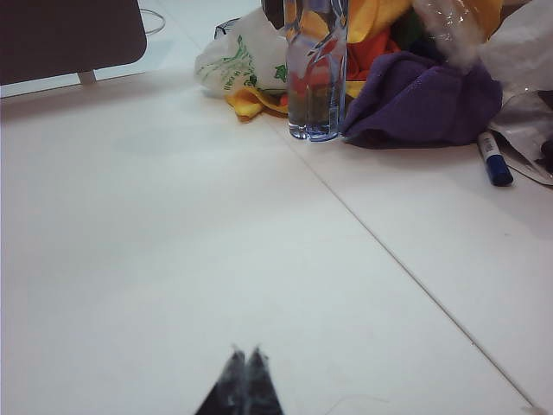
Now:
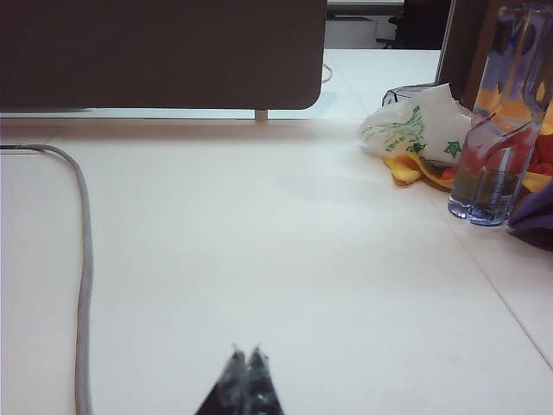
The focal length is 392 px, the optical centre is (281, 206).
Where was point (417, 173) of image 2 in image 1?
[258, 105]
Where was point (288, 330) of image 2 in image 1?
[140, 292]
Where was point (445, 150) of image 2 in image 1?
[275, 76]
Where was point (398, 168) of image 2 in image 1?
[239, 104]
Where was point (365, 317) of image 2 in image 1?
[219, 255]
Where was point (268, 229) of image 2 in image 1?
[109, 197]
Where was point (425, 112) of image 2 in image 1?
[249, 41]
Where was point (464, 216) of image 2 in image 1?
[305, 137]
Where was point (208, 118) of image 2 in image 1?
[25, 94]
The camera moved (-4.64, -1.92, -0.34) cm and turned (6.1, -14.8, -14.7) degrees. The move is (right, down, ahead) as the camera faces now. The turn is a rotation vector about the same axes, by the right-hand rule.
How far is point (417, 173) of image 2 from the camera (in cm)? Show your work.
Same point in image 1: (258, 105)
Lens distortion: small
With the camera's turn undone = (258, 105) rotated by (-6.1, 14.8, 14.7) degrees = (380, 157)
Disparity in x = 380 − 417 = -37 px
Pixels from centre = 380 − 281 = 99 px
Depth = (focal length × move right − pixels from centre × move ahead) ÷ disparity = (392 × (-4.64) − 99 × (-0.34)) ÷ (-37) = (-1818.88 − (-33.66)) ÷ (-37) = -1785.22 ÷ (-37) = 48.2 cm
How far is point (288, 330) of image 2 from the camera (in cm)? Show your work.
Same point in image 1: (140, 292)
Lens distortion: small
With the camera's turn undone = (140, 292) rotated by (-6.1, 14.8, 14.7) degrees = (223, 305)
Disparity in x = 223 − 288 = -65 px
Pixels from centre = 223 − 281 = -58 px
Depth = (focal length × move right − pixels from centre × move ahead) ÷ disparity = (392 × (-4.64) − (-58) × (-0.34)) ÷ (-65) = (-1818.88 − 19.72) ÷ (-65) = -1838.6 ÷ (-65) = 28.3 cm
